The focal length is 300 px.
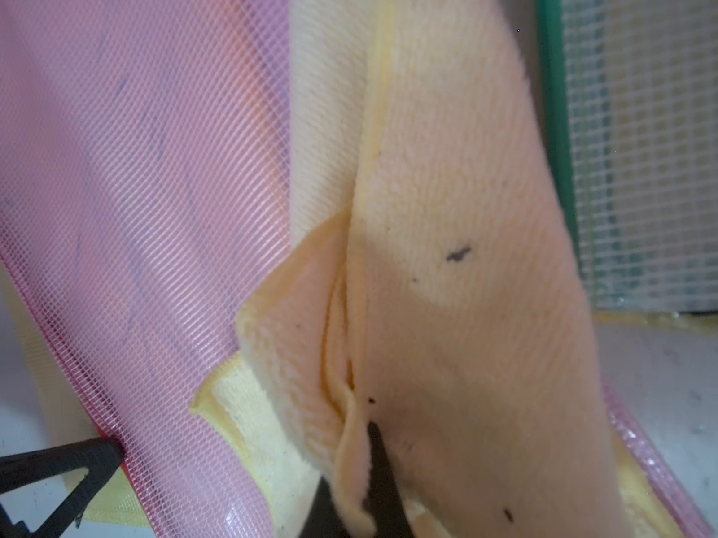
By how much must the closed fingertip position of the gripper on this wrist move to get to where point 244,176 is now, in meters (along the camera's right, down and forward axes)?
(-0.044, -0.081, 0.013)

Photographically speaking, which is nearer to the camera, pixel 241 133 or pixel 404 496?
pixel 404 496

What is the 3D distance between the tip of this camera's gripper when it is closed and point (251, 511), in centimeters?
9.3

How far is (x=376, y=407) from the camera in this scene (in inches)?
3.34

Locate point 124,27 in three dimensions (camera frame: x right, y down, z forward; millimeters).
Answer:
(-91, -88, 120)

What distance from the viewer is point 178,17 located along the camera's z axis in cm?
10.9

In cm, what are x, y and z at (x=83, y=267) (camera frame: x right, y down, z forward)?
(-14.0, -0.1, 15.9)

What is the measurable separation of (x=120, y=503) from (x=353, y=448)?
0.686 ft

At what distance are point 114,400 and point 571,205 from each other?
0.231 m

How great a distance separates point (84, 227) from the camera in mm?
152

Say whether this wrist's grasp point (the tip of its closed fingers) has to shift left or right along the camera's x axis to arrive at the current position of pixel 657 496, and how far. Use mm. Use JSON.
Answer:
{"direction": "right", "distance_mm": 84}

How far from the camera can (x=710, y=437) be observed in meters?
0.081

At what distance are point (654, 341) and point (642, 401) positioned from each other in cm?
1.8

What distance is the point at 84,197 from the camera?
0.147 meters

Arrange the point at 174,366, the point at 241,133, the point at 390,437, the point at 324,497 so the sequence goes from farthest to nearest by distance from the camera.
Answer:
the point at 174,366 > the point at 241,133 > the point at 390,437 > the point at 324,497

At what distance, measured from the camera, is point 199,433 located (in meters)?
0.148

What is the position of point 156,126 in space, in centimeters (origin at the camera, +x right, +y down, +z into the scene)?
(-7.9, -5.2, 12.1)

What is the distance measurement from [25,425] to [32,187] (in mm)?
171

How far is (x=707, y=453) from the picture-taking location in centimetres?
8.2

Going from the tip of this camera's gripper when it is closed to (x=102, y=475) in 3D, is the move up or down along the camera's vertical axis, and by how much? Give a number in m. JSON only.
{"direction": "down", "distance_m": 0.057}

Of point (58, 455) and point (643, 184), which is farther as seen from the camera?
point (58, 455)

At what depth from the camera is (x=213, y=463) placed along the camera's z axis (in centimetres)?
14.9

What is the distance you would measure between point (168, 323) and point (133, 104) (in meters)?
0.086

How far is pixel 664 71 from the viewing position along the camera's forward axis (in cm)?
6.7

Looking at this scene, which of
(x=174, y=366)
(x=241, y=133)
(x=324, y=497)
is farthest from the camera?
(x=174, y=366)

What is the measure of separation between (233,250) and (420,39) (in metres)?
0.089
